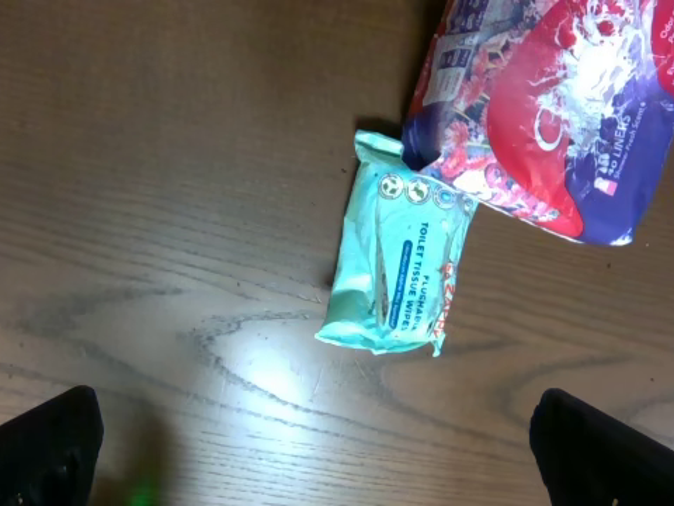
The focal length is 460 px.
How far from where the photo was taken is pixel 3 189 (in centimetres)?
25.1

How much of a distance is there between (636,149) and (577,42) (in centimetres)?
5.9

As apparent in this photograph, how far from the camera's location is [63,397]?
0.086 meters

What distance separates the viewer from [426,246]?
0.249 m

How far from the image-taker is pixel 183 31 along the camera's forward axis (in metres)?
0.242

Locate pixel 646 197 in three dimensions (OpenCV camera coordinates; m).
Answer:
(0.152, -0.027, 0.231)

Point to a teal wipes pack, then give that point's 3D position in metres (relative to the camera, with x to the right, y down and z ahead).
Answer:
(402, 267), at (0.035, 0.008, 0.249)

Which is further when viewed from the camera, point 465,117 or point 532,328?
point 532,328

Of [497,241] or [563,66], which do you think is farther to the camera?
[497,241]

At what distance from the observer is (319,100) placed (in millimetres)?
259

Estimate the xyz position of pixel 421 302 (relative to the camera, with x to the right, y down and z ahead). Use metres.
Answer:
(0.046, 0.027, 0.251)

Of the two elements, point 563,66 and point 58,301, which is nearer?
point 563,66

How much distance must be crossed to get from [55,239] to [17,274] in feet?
0.109

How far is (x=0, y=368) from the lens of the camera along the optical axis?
0.910ft

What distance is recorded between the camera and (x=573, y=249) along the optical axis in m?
0.299

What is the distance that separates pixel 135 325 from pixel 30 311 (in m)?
0.064

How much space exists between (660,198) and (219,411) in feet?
1.038

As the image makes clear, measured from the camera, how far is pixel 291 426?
12.19 inches
